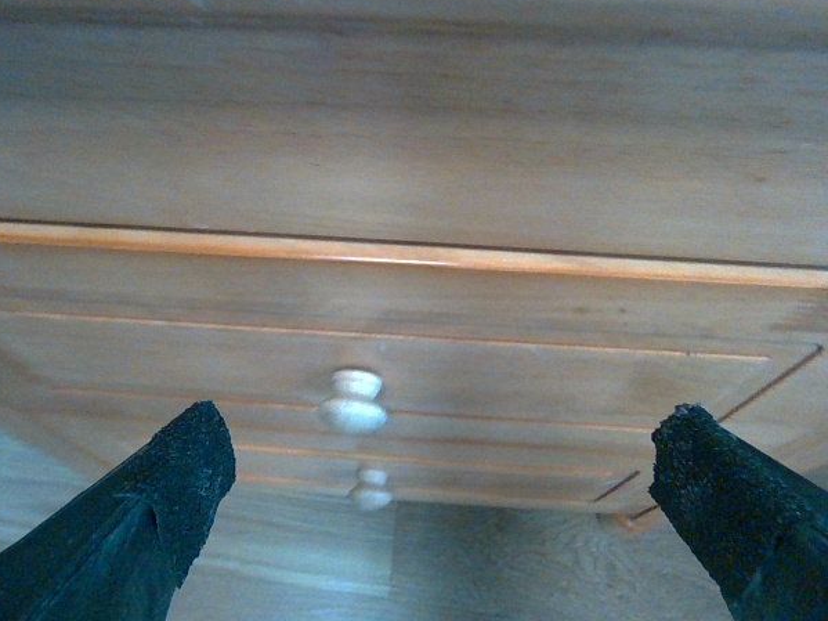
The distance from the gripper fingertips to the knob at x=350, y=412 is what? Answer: I'd put it at 4.6 in.
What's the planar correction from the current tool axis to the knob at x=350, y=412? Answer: You'd move 0.9 in left and 3.0 in down.
